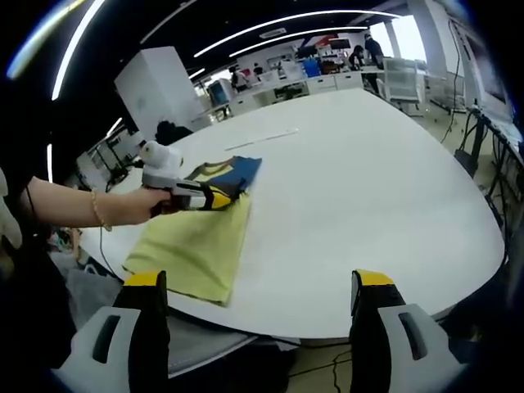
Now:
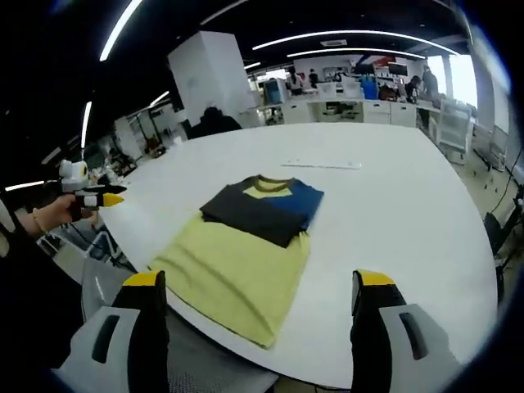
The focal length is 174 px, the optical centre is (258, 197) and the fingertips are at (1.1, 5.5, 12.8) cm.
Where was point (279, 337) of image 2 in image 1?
[234, 291]
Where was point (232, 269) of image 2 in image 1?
[188, 244]
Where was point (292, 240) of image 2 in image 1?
[234, 203]
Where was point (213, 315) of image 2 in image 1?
[176, 287]
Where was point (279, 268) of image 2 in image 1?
[226, 229]
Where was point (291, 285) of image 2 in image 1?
[237, 241]
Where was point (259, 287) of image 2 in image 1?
[211, 250]
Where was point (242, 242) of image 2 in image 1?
[196, 219]
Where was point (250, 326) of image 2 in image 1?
[207, 287]
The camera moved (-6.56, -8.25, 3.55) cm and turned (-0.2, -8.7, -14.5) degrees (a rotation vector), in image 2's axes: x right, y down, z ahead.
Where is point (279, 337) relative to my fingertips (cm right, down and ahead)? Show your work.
In image 1: (234, 291)
Lens distortion: too large to triangulate
Depth ≈ 19.7 cm
Right of the camera ≈ 3.2 cm
Down from the camera ≈ 21.2 cm
From the fingertips = (right, down, depth) - fingertips = (3.2, 21.2, 19.7) - (1.1, 5.5, 12.8) = (2.1, 15.7, 6.9) cm
Is that point where the fingertips would close? no
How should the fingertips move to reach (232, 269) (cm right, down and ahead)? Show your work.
In image 1: (188, 244)
Lens distortion: too large to triangulate
Depth ≈ 32.1 cm
Right of the camera ≈ -5.3 cm
Down from the camera ≈ 14.4 cm
From the fingertips = (right, down, depth) - fingertips = (-5.3, 14.4, 32.1) - (1.1, 5.5, 12.8) = (-6.4, 8.9, 19.3) cm
Is that point where the fingertips would close? no
